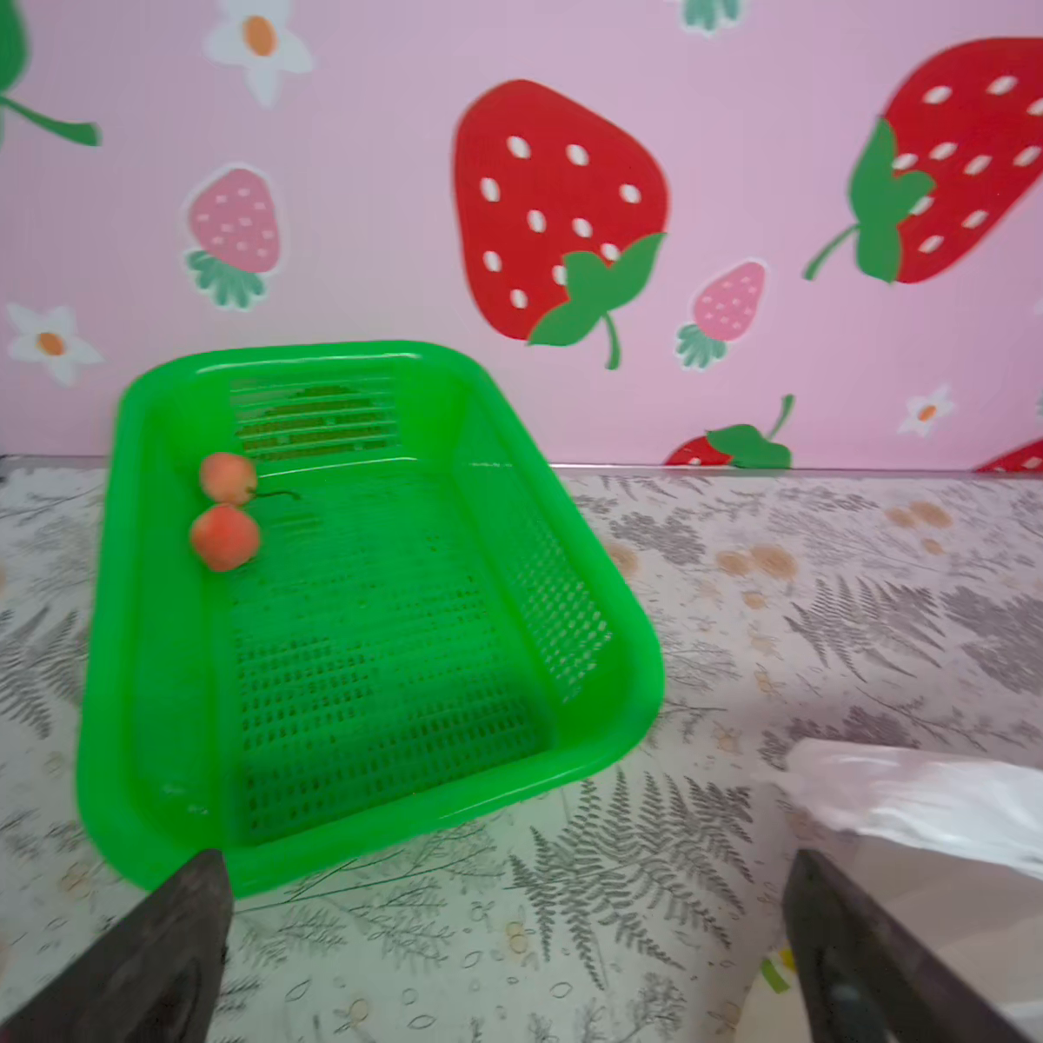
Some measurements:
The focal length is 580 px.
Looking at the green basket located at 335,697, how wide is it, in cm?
Maybe 26.3 cm.

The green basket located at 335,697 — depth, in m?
The green basket located at 335,697 sits about 0.367 m away.

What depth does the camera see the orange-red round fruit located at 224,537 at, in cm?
About 40.3 cm from the camera.

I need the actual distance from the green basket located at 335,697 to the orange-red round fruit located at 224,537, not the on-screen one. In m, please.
My estimate is 0.133 m.

